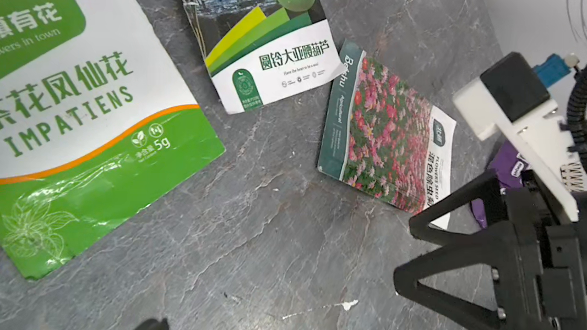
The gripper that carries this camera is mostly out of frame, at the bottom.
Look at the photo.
the red-pink flower-field packet near <386, 135> z distance from camera - 33.4cm
the red-pink flower-field packet near <386, 135> L-R distance from jaws - 4.5cm to the right
